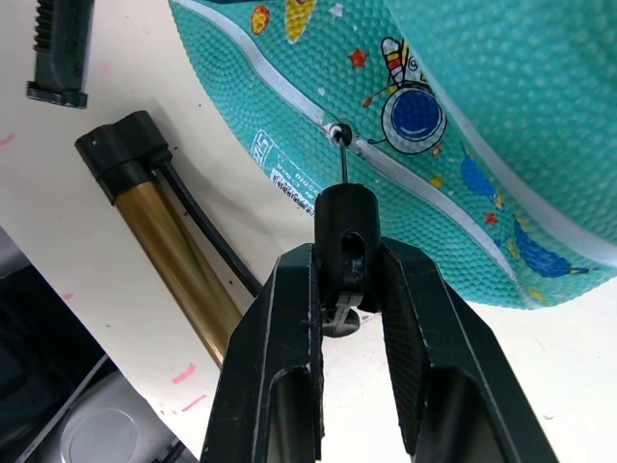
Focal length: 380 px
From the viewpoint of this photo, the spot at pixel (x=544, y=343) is 21.7 cm away.
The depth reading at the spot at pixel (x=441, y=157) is 11.1 cm.
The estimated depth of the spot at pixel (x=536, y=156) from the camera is 7.5 cm.
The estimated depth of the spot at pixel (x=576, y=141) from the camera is 7.1 cm.
